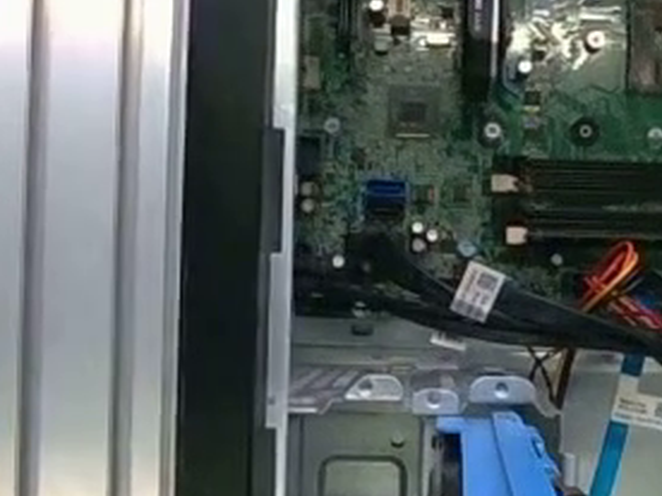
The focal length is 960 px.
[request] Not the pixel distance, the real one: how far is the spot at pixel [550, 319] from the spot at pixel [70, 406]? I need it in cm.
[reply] About 22.1 centimetres.
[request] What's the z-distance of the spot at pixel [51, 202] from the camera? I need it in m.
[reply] About 0.431 metres.
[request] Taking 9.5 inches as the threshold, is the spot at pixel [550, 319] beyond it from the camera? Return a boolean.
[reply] True
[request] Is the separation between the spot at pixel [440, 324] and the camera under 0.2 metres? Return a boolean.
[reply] False
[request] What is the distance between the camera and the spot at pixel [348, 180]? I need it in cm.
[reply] About 39.7 centimetres.
